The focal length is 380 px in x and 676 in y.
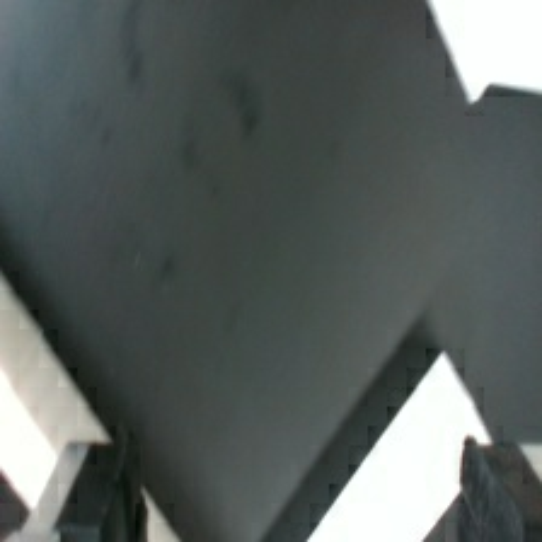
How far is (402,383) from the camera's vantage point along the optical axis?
0.212 meters

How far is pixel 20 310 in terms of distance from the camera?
0.642 feet

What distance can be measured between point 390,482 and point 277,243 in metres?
0.103

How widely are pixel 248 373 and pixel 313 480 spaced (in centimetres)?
5.3

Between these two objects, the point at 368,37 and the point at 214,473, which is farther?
the point at 214,473

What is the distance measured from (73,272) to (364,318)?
0.152 m

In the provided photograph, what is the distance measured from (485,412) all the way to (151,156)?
0.646 feet

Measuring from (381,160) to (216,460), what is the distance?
0.129 metres

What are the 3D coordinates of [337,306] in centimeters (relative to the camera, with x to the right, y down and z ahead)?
(3.3, 1.2, 20.3)

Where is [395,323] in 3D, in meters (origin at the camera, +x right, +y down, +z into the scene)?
(0.065, 0.017, 0.206)

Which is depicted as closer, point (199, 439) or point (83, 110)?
point (83, 110)

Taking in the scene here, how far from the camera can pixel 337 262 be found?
0.199m

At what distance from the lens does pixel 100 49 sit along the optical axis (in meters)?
0.178

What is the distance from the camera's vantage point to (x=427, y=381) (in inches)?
8.31

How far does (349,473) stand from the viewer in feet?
0.724

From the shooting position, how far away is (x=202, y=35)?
0.178 meters

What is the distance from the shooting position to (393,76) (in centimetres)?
18.4

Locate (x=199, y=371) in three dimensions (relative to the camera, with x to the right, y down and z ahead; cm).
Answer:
(-4.1, 3.2, 20.8)

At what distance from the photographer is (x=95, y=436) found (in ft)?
0.667

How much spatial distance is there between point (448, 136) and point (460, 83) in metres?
0.015
